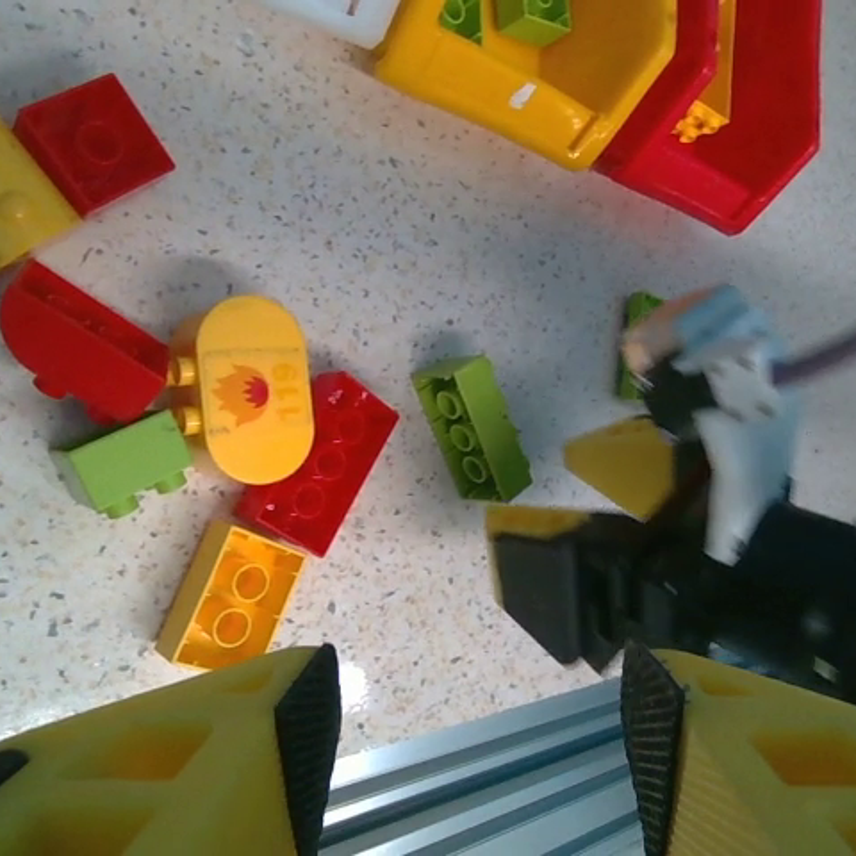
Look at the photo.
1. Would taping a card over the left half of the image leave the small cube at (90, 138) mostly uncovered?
no
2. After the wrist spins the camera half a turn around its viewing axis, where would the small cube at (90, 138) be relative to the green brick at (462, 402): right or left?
right
